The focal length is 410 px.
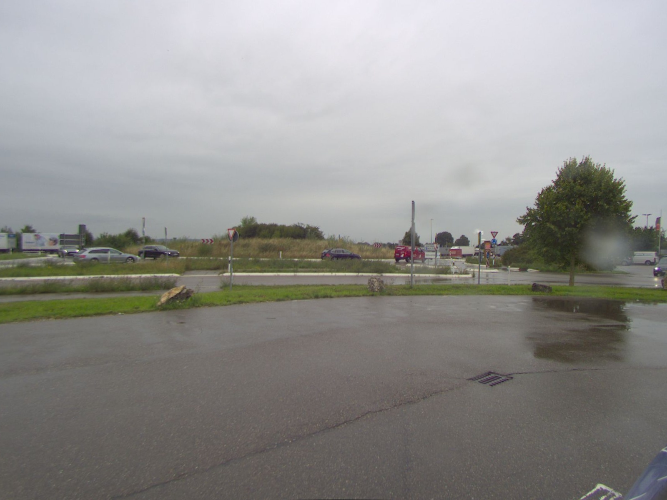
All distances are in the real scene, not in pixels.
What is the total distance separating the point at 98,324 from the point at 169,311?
172 cm

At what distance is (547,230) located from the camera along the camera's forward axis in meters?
19.1

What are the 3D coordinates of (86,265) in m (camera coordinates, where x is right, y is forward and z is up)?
(-17.36, 29.51, -1.03)

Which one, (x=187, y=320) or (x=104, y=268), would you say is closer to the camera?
(x=187, y=320)

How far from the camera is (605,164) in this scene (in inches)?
659

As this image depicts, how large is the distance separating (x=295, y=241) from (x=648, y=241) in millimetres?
54163

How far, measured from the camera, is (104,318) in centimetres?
774

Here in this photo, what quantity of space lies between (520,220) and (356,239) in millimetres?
43345

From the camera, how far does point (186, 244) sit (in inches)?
1980

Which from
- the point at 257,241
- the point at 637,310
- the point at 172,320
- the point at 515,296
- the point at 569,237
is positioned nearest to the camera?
the point at 172,320

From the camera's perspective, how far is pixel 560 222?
60.6ft

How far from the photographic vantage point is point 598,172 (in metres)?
17.3

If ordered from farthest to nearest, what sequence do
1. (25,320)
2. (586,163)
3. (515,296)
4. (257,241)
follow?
(257,241), (586,163), (515,296), (25,320)

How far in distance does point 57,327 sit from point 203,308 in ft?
9.24

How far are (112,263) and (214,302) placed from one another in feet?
87.8

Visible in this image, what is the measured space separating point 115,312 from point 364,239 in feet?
175

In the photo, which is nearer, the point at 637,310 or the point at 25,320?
the point at 25,320

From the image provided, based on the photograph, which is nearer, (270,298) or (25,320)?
(25,320)

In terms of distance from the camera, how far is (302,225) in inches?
2654

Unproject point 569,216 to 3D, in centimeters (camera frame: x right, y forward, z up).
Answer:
(993, 1719, 137)

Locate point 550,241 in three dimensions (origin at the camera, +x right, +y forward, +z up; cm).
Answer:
(1008, 1902, 37)

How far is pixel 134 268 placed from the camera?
2873 cm

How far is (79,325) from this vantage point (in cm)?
717
